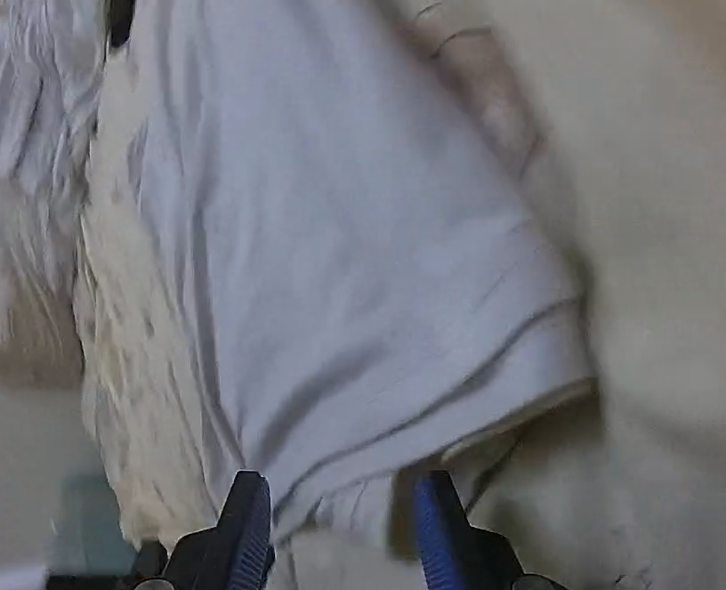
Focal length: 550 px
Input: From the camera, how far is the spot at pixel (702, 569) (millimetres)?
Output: Approximately 80 mm.
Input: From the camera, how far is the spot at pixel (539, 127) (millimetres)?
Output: Approximately 108 mm.
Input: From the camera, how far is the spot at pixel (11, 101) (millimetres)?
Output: Approximately 991 mm.
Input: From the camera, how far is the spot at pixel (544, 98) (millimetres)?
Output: Approximately 104 mm.
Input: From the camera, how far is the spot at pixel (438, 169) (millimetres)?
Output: Approximately 122 mm.
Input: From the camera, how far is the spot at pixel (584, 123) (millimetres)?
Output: Approximately 96 mm.
